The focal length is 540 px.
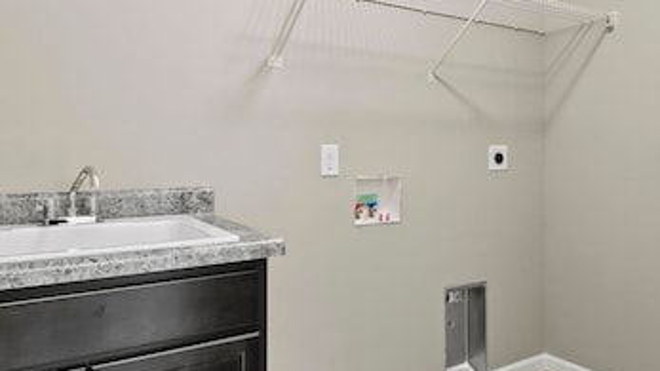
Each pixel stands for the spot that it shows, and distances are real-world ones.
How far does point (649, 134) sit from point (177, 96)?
1.93 m

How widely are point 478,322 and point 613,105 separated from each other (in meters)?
1.21

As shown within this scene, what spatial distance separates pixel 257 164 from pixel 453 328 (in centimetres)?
128

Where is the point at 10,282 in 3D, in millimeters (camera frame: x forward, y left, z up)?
(1153, 615, -186)

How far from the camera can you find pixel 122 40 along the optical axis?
177 cm

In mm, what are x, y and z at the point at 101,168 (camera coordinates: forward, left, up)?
(1763, 691, 58)

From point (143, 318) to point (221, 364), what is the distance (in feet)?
0.74

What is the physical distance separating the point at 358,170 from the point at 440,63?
628mm

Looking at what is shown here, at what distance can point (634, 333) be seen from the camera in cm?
231

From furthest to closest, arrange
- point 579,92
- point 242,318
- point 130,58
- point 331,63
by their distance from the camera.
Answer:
1. point 579,92
2. point 331,63
3. point 130,58
4. point 242,318

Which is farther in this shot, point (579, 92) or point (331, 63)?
point (579, 92)

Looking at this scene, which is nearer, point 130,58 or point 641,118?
point 130,58

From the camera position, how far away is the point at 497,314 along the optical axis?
2.59m

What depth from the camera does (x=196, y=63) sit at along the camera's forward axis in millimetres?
1874

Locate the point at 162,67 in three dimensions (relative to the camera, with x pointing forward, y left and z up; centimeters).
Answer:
(182, 53, 39)

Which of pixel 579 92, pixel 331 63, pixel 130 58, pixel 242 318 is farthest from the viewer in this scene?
pixel 579 92

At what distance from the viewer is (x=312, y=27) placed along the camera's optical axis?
6.72 ft

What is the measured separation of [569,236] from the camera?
102 inches

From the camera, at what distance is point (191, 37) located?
73.2 inches

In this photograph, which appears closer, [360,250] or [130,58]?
[130,58]

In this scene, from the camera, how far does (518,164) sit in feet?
8.63

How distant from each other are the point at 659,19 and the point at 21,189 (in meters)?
2.44

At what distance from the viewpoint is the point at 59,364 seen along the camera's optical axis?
1.23 m
